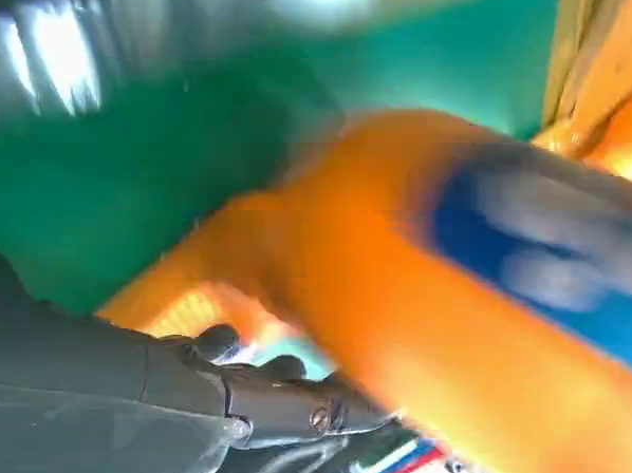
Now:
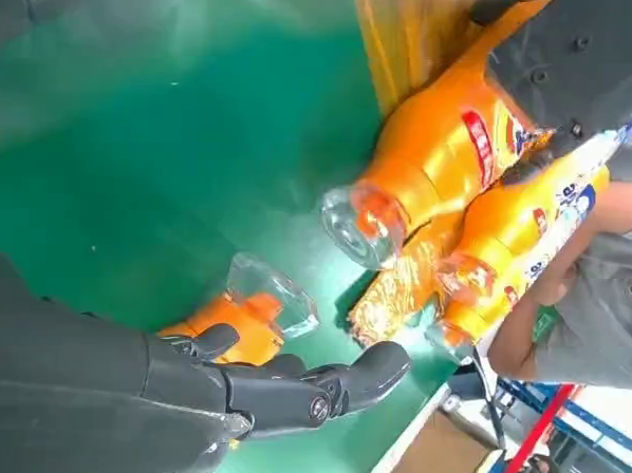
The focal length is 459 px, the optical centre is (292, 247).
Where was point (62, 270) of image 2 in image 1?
[149, 108]
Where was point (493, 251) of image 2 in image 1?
out of view
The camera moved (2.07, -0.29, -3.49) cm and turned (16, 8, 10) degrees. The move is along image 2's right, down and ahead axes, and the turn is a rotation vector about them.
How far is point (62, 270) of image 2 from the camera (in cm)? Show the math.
Same point in image 1: (149, 108)
Lens distortion: small
Corrected for the turn = (149, 108) rotated by (-16, -8, -10) degrees = (70, 269)
Disparity in x = 70 - 62 = 8 px, too small to triangulate
Estimated depth: about 21.3 cm
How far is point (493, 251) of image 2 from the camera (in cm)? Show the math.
Same point in image 1: out of view, so can't triangulate
Estimated depth: about 44.4 cm
